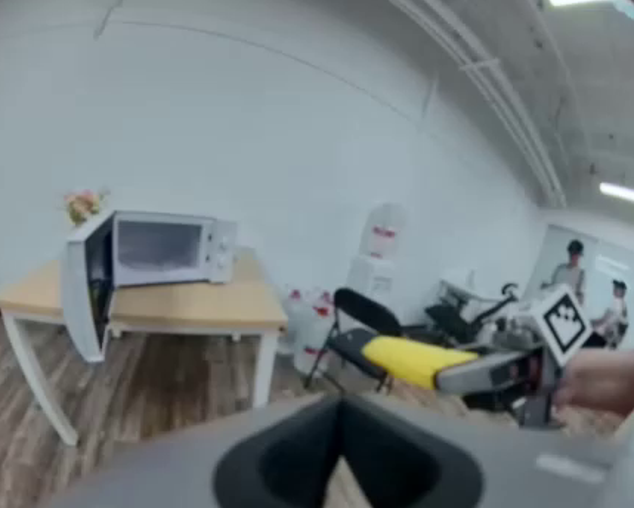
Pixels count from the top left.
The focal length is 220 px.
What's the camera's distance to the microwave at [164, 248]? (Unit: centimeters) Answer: ~69.9 cm
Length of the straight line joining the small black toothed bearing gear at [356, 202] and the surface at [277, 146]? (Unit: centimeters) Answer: I can't answer that: there isn't a small black toothed bearing gear in the photo.
